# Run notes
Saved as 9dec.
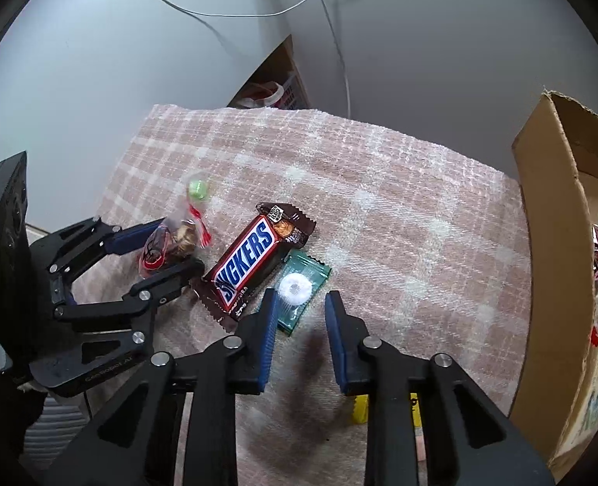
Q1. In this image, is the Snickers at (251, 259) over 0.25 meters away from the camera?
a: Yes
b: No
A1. b

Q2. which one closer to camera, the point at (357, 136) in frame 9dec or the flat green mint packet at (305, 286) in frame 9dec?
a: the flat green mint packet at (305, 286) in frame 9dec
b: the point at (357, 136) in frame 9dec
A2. a

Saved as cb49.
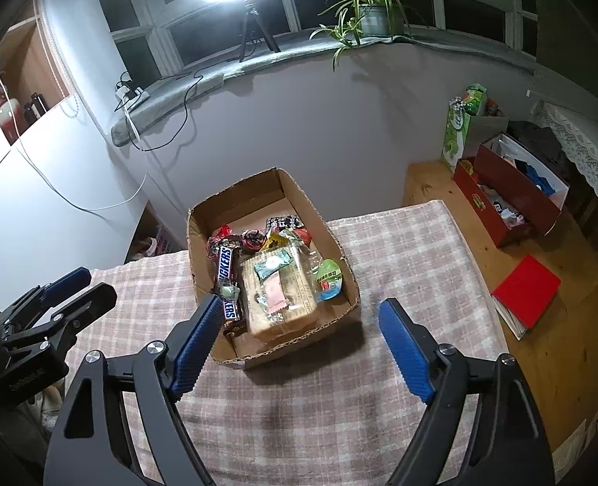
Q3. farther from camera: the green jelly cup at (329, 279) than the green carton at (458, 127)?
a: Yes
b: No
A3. b

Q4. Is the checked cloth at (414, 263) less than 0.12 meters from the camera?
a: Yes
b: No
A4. b

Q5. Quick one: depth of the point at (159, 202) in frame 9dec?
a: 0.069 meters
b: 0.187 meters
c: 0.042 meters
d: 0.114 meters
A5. b

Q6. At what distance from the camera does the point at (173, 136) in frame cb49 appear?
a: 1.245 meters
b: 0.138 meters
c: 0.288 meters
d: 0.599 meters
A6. d

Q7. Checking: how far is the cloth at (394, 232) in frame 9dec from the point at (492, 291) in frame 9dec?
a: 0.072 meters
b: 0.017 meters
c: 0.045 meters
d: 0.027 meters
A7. a

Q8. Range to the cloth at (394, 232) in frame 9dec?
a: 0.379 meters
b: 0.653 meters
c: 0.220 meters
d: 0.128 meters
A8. d

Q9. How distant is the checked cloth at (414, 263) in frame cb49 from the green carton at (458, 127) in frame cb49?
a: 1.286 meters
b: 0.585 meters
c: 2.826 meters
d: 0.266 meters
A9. b

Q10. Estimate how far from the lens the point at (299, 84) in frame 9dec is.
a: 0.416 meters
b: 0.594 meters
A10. b

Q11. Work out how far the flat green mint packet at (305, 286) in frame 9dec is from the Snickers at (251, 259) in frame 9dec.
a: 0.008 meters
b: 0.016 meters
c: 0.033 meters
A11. c

